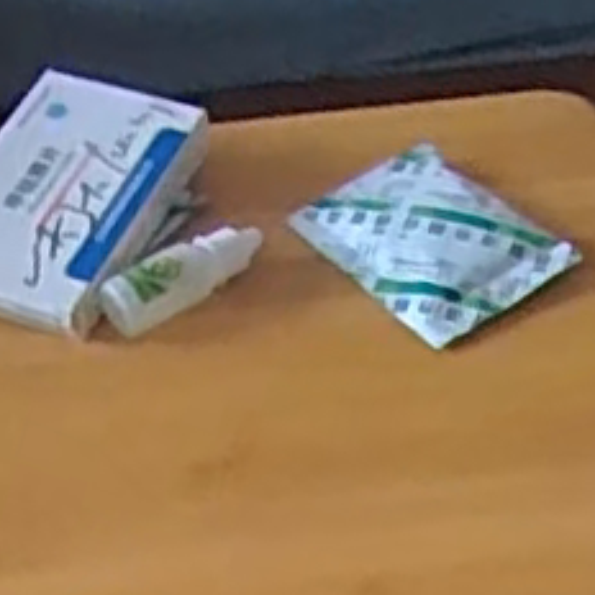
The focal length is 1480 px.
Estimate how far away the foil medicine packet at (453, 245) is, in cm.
55.8
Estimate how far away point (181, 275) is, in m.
0.529
